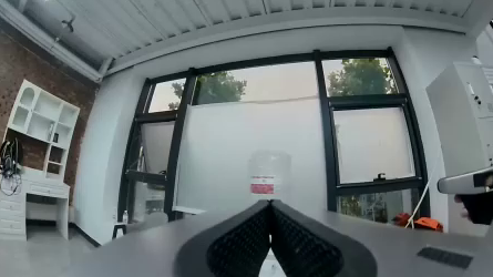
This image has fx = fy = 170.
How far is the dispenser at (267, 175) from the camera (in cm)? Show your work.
Physical size ≈ 23.5 cm
Endpoints: (249, 175), (289, 175)
Size in the image = 289 − 249 = 40 px
Depth = focal length × physical size ÷ size in the image = 170 × 23.5 ÷ 40 = 99.9 cm
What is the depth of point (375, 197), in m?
1.291
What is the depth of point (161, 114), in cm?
201.3
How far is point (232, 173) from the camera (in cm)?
161.8
